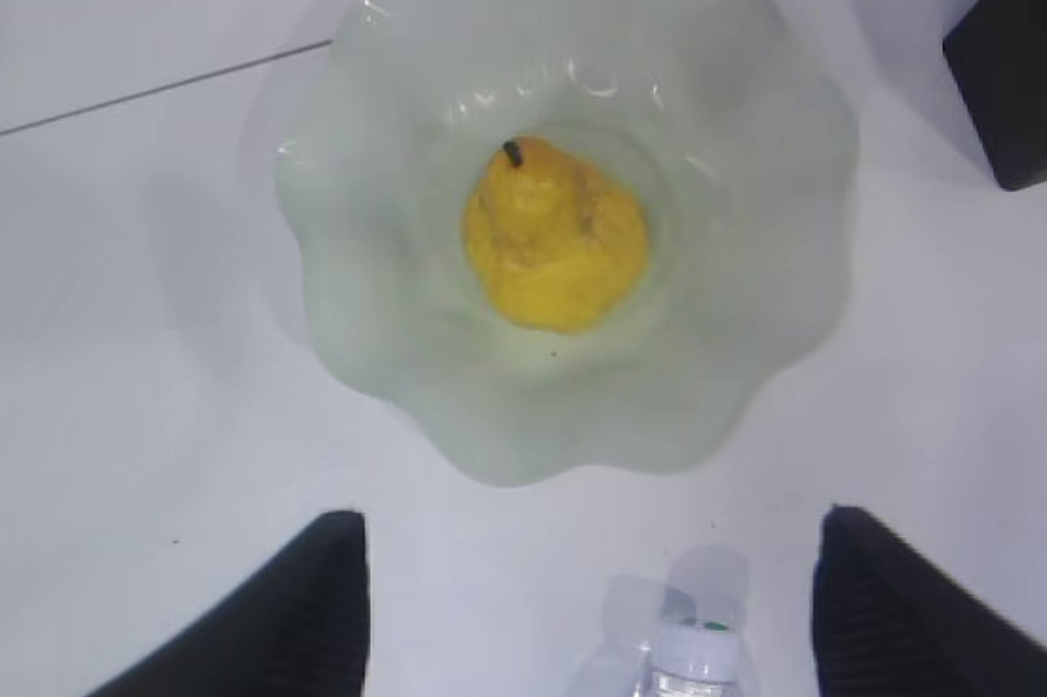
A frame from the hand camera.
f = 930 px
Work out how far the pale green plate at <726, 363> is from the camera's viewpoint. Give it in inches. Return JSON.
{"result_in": 14.0}
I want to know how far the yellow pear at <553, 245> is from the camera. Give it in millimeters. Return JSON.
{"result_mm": 329}
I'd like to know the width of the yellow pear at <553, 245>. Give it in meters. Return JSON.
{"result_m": 0.070}
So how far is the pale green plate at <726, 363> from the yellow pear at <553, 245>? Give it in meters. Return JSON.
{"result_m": 0.082}
